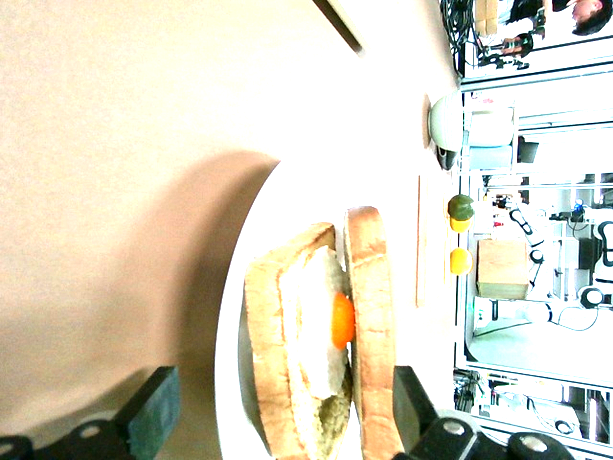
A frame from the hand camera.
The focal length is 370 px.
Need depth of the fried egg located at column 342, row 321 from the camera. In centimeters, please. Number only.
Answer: 21.9
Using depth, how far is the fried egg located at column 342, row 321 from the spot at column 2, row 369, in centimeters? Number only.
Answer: 15.6
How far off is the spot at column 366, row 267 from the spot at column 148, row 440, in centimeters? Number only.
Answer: 12.4
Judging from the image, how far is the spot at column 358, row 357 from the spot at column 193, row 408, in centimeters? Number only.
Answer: 8.5
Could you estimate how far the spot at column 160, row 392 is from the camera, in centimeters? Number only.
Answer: 13.3
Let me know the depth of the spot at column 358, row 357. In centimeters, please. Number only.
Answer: 19.6
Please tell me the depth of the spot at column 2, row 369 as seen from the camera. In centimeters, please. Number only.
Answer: 10.7
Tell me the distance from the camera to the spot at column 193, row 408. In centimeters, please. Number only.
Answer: 17.5
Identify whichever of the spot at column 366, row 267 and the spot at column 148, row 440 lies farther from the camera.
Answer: spot at column 366, row 267
